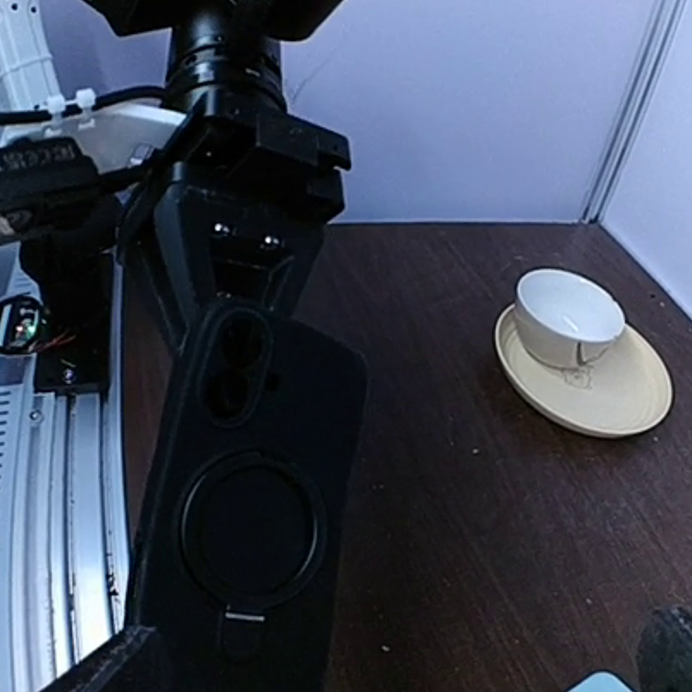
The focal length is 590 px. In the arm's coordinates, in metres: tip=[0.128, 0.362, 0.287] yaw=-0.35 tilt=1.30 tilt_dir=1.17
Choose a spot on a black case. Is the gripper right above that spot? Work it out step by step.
Black case: pixel (247, 519)
Spot straight below the gripper: below the image
Error right in the image ≈ -0.040 m
Error up in the image ≈ 0.068 m
Image right, in the arm's axes = (cos(yaw), sin(yaw)) = (cos(-0.35), sin(-0.35)) = (0.939, -0.343)
Image up, in the arm's axes = (-sin(yaw), cos(yaw)) = (0.343, 0.939)
Move = error right × image right + error up × image up = -0.040 × (0.939, -0.343) + 0.068 × (0.343, 0.939) = (-0.014, 0.078) m
Target = tip + move = (0.128, 0.362) + (-0.014, 0.078) = (0.114, 0.440) m
Length of the move = √((-0.014)² + 0.078²) = 0.079 m
Lined up (within 0.02 m)? 0.079 ≥ 0.02, so no
